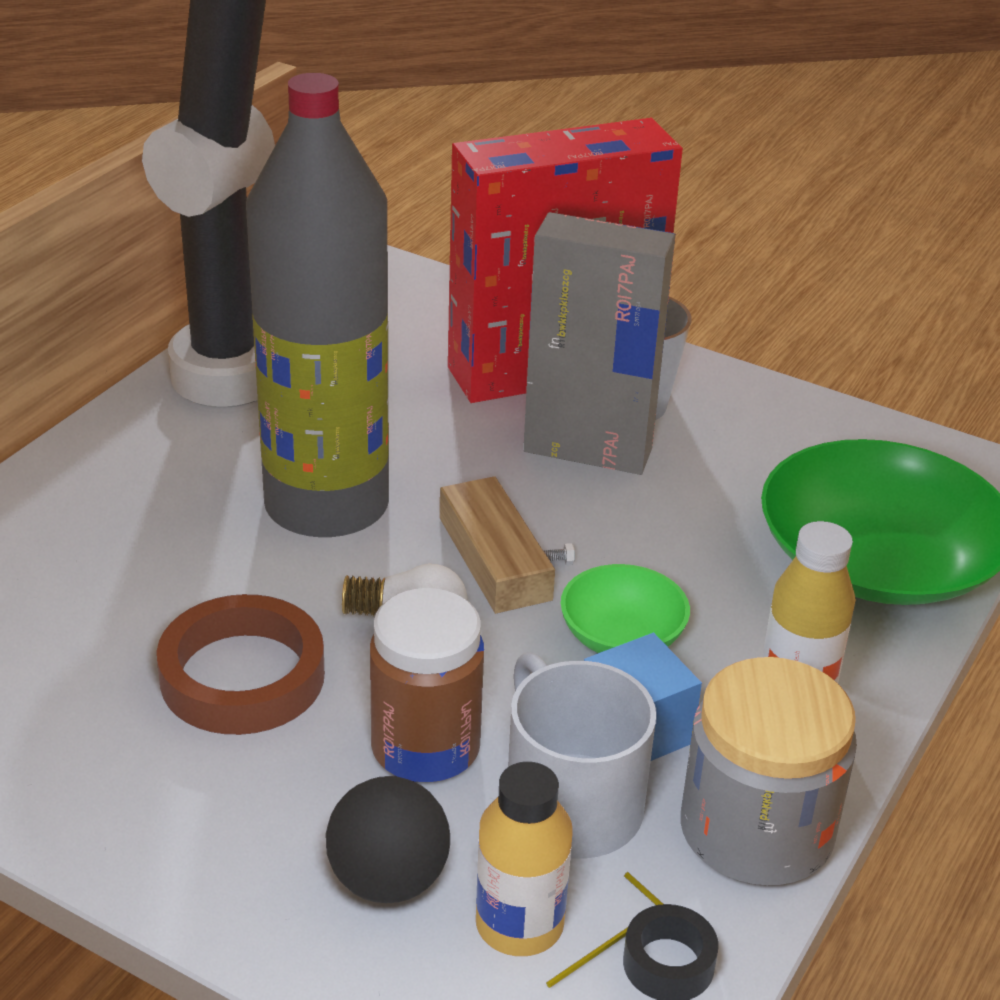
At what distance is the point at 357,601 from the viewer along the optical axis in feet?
3.52

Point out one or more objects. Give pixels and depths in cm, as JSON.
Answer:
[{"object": "bottle", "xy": [320, 321], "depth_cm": 106.3}, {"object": "ball", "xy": [388, 839], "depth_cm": 87.7}]

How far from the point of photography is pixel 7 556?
1.14 m

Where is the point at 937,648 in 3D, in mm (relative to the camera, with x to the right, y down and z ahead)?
(282, 96, 1098)

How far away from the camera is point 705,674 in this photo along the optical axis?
107.1 centimetres

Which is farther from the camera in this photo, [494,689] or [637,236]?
[637,236]

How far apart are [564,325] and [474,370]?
125mm

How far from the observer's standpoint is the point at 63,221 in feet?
4.16

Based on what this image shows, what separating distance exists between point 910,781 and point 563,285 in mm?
1025

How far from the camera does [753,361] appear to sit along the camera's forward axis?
8.783ft

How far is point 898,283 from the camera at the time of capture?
2.89 metres

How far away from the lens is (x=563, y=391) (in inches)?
47.78

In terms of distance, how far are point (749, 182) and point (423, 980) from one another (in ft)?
8.20

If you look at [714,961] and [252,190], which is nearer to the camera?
[714,961]

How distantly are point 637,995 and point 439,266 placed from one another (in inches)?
29.97

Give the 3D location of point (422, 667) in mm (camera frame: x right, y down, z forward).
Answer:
(-42, 92, 930)

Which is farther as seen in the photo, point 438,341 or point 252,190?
point 438,341

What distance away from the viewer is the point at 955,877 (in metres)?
1.85
